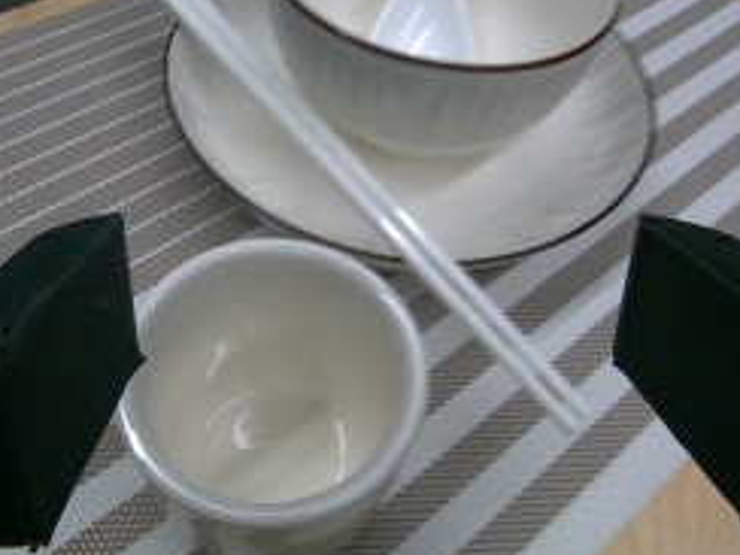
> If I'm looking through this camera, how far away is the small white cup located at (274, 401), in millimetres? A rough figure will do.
202
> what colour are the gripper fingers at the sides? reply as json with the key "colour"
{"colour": "black"}
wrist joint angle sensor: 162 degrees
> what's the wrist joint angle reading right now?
162 degrees
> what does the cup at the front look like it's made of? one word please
ceramic
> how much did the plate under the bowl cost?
i can't tell its price from a photo.
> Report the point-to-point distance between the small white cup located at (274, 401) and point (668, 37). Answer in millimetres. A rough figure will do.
269
